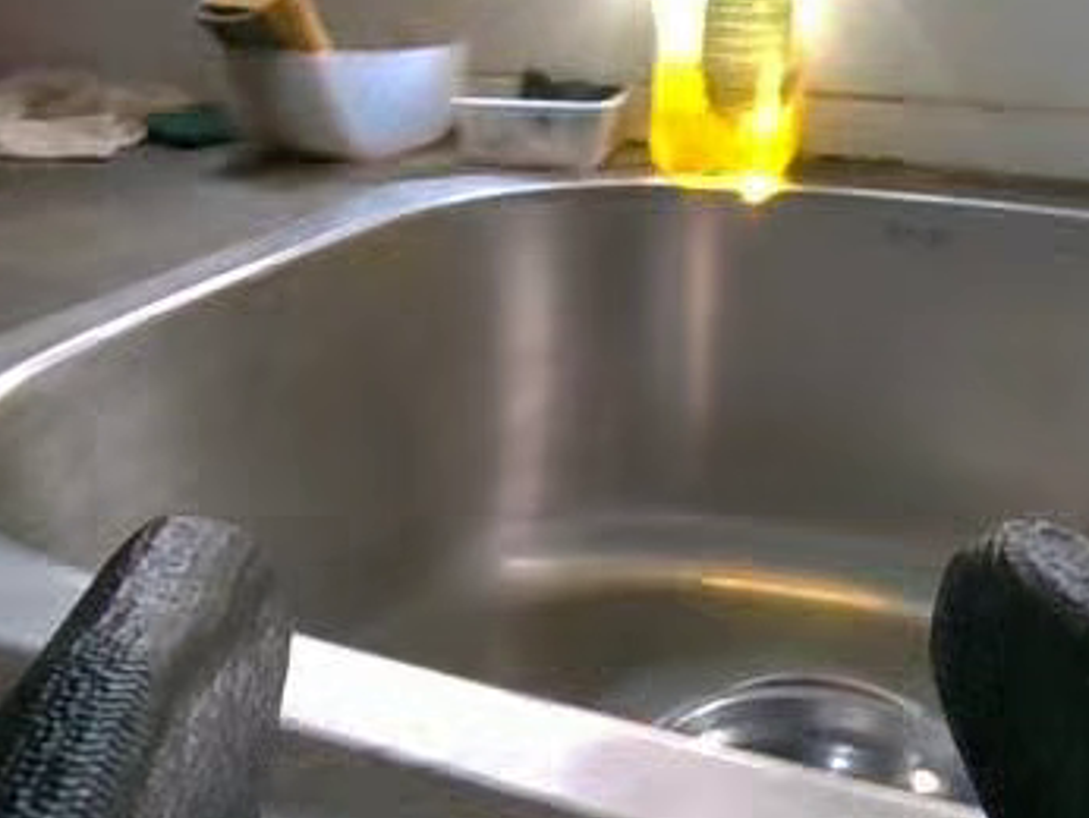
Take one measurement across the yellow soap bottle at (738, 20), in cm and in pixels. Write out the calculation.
Physical size ~ 6.7 cm
Opposite edges: (656, 20), (797, 20)
Size in the image = 797 - 656 = 141 px
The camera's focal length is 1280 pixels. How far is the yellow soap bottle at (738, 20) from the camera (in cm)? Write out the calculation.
Depth = focal length * physical size / size in the image = 1280 * 6.7 / 141 = 60.8 cm
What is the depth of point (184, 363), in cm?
41.4
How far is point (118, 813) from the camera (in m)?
0.06
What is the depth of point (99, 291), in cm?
42.4
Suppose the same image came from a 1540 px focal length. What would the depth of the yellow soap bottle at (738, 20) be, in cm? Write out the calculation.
Depth = focal length * physical size / size in the image = 1540 * 6.7 / 141 = 73.2 cm
